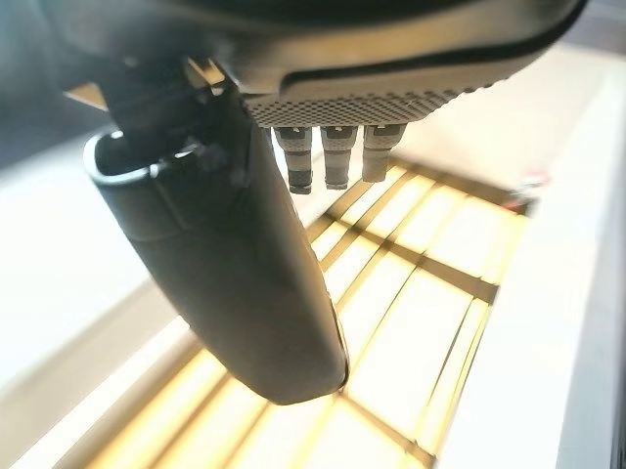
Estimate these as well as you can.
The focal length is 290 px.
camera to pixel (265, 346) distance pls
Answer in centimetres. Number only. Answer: 7.5
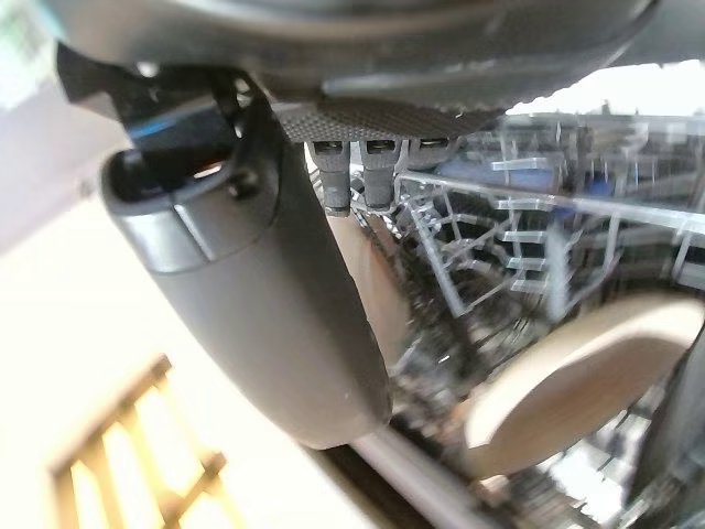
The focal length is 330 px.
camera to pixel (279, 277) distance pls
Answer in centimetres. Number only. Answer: 6.1
